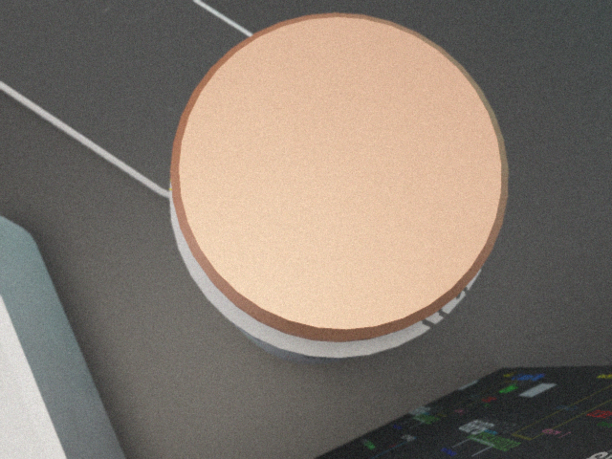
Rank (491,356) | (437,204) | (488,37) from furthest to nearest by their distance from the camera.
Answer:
(488,37) > (491,356) > (437,204)

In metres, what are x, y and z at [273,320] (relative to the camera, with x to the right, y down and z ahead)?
(-0.006, 0.018, 0.140)

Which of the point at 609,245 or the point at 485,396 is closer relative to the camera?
the point at 485,396

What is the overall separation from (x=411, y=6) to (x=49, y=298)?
0.637 ft

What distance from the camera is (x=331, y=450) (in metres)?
0.279

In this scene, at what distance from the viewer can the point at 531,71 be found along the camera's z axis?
12.38 inches

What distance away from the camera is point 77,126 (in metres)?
0.295

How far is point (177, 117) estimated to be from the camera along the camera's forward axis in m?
0.297

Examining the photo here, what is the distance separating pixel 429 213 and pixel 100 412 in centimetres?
18.1

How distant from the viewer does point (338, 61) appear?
0.490 ft

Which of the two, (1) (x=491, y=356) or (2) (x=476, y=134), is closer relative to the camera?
(2) (x=476, y=134)

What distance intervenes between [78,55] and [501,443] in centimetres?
22.9

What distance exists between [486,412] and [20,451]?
0.176m

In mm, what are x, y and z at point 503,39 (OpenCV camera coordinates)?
(86, -82, 317)

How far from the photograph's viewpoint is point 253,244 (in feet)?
0.464

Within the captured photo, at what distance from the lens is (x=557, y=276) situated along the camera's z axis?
298 millimetres

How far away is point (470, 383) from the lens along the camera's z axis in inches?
11.20
